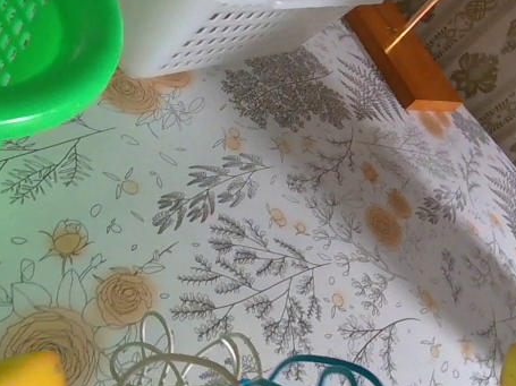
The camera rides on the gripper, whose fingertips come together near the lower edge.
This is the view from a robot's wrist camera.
| tool tip to the green basket near (x=14, y=16) along axis | 134 millimetres |
| L/R offset from the fingertips to the green basket near (x=14, y=16) | left: 113 millimetres |
| sideways offset of the white basket near (x=197, y=10) from fingertips | left: 41 millimetres |
| gripper advance to level with the white basket near (x=197, y=10) | 174 millimetres |
